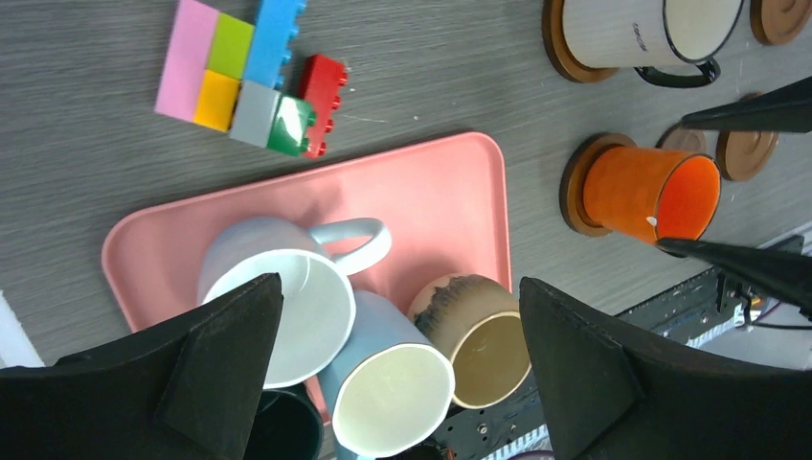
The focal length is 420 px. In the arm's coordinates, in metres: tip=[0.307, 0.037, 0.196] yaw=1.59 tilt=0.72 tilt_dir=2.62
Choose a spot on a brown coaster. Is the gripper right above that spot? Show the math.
Brown coaster: pixel (604, 141)
Spot straight below the gripper: (302, 197)
Error right in the image: about 0.296 m
Error up in the image: about 0.035 m
Image right, in the arm's axes = (cos(yaw), sin(yaw)) = (cos(1.59), sin(1.59)) = (-0.019, 1.000)
Image up, in the arm's axes = (-sin(yaw), cos(yaw)) = (-1.000, -0.019)
Move = error right * image right + error up * image up = 0.296 * (-0.019, 1.000) + 0.035 * (-1.000, -0.019) = (-0.041, 0.295) m
Goal = tip + move = (0.307, 0.037) + (-0.041, 0.295) = (0.266, 0.332) m
Length of the move = sqrt((-0.041)^2 + 0.295^2) = 0.298 m
Lined up (within 0.02 m)? 0.298 >= 0.02, so no
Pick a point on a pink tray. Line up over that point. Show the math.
Pink tray: pixel (427, 186)
Spot straight below the gripper: (302, 197)
Error right in the image: about 0.104 m
Error up in the image: about 0.001 m
Image right, in the arm's axes = (cos(yaw), sin(yaw)) = (cos(1.59), sin(1.59)) = (-0.019, 1.000)
Image up, in the arm's axes = (-sin(yaw), cos(yaw)) = (-1.000, -0.019)
Move = error right * image right + error up * image up = 0.104 * (-0.019, 1.000) + 0.001 * (-1.000, -0.019) = (-0.003, 0.104) m
Goal = tip + move = (0.307, 0.037) + (-0.003, 0.104) = (0.304, 0.141) m
Length of the move = sqrt((-0.003)^2 + 0.104^2) = 0.104 m
Already lined up (within 0.02 m)? 0.104 >= 0.02, so no
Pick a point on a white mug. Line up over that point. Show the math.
White mug: pixel (638, 34)
Spot straight below the gripper: (302, 197)
Error right in the image: about 0.227 m
Error up in the image: about 0.116 m
Image right, in the arm's axes = (cos(yaw), sin(yaw)) = (cos(1.59), sin(1.59)) = (-0.019, 1.000)
Image up, in the arm's axes = (-sin(yaw), cos(yaw)) = (-1.000, -0.019)
Move = error right * image right + error up * image up = 0.227 * (-0.019, 1.000) + 0.116 * (-1.000, -0.019) = (-0.120, 0.225) m
Goal = tip + move = (0.307, 0.037) + (-0.120, 0.225) = (0.187, 0.262) m
Length of the move = sqrt((-0.120)^2 + 0.225^2) = 0.255 m
Already lined up (within 0.02 m)? 0.255 >= 0.02, so no
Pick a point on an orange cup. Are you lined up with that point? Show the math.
Orange cup: pixel (652, 187)
Spot straight below the gripper: (302, 197)
Error right in the image: about 0.274 m
Error up in the image: about 0.002 m
Image right, in the arm's axes = (cos(yaw), sin(yaw)) = (cos(1.59), sin(1.59)) = (-0.019, 1.000)
Image up, in the arm's axes = (-sin(yaw), cos(yaw)) = (-1.000, -0.019)
Move = error right * image right + error up * image up = 0.274 * (-0.019, 1.000) + 0.002 * (-1.000, -0.019) = (-0.007, 0.274) m
Goal = tip + move = (0.307, 0.037) + (-0.007, 0.274) = (0.300, 0.311) m
Length of the move = sqrt((-0.007)^2 + 0.274^2) = 0.274 m
Lined up (within 0.02 m)? 0.274 >= 0.02, so no
